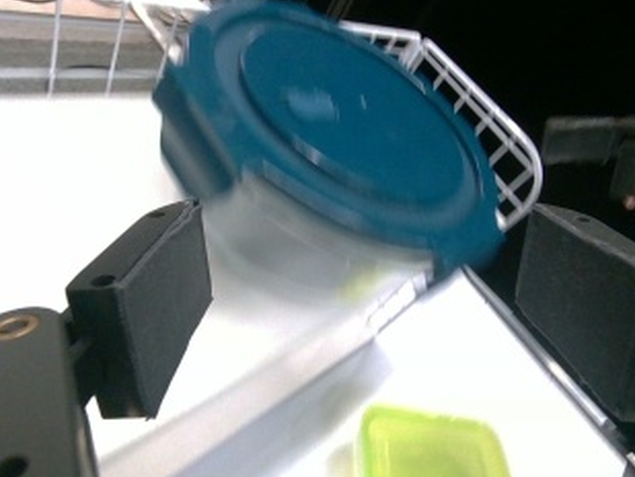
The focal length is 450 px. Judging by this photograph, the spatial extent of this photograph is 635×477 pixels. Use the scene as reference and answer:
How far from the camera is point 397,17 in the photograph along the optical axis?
1.388 meters

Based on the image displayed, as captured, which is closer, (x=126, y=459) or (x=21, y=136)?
(x=126, y=459)

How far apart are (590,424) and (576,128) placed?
464 mm

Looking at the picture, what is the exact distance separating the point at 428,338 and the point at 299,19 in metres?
0.391

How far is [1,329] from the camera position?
67 mm

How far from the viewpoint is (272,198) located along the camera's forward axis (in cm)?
14.1

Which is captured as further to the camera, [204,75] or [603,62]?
[603,62]

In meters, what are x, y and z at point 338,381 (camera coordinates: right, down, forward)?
(0.020, 0.135, 0.421)

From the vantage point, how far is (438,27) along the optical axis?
4.428ft

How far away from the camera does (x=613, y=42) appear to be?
3.681ft

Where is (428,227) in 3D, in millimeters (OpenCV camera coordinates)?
(41, -4, 162)

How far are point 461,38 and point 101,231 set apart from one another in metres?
1.274

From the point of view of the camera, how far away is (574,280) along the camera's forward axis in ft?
0.291

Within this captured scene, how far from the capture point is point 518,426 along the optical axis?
0.491 metres

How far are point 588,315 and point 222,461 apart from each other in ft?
1.041

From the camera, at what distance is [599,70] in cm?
115.6

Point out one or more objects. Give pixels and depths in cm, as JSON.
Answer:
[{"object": "container", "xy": [352, 126], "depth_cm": 17.9}]

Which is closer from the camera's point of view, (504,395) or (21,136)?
(21,136)
